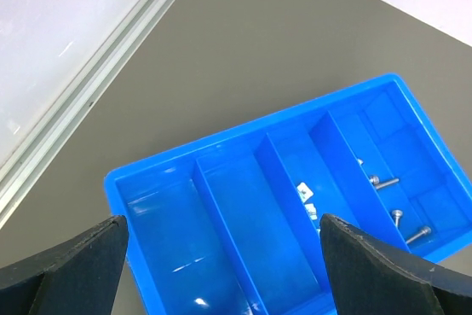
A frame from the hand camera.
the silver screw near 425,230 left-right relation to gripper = right
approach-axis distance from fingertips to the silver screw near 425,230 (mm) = 133
